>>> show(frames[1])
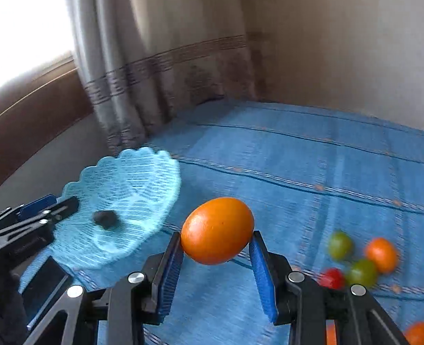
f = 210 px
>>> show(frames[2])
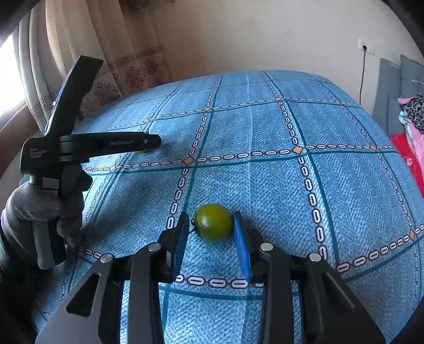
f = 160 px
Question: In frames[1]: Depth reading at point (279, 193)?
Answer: The depth is 11.0 inches.

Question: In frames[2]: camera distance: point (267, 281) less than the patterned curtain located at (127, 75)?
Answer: Yep

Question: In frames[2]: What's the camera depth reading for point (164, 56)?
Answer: Around 35.4 inches.

